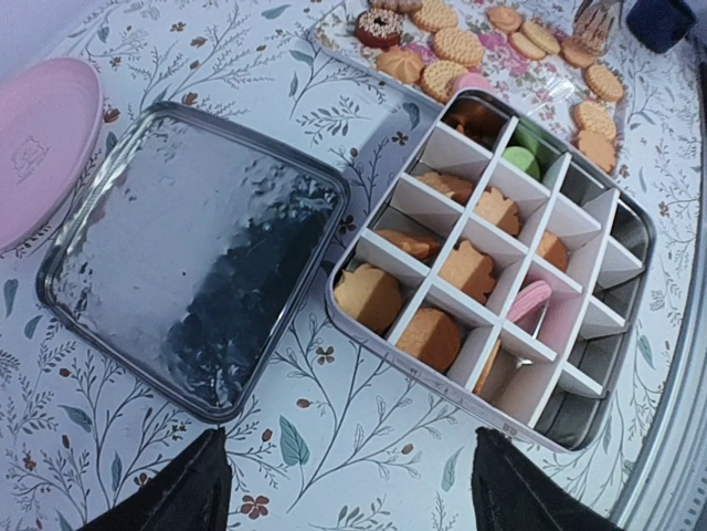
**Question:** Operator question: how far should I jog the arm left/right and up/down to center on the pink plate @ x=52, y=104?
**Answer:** left 0.283 metres; up 0.109 metres

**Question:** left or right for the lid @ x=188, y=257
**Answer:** left

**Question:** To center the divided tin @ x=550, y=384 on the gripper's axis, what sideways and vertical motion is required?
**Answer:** right 0.109 metres; down 0.051 metres

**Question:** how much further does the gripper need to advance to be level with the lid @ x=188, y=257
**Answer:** 0.150 metres

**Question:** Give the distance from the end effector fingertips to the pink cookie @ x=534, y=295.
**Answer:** 0.152 metres

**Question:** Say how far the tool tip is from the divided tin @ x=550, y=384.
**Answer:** 0.139 metres

